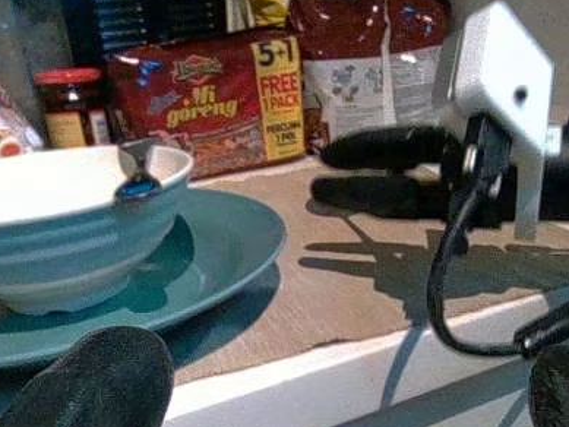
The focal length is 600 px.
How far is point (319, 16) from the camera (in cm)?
59.7
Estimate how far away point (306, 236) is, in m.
0.415
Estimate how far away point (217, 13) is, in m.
0.751
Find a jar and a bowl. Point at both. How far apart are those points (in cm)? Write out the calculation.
Jar: at (72, 91), depth ≈ 57.3 cm
Bowl: at (29, 230), depth ≈ 25.3 cm
Offset across the image ≈ 20.3 cm
Depth offset = 57.3 - 25.3 = 32.0 cm
Straight-line distance = sqrt(offset across the image^2 + depth offset^2) = sqrt(20.3^2 + 32.0^2) = 37.9 cm
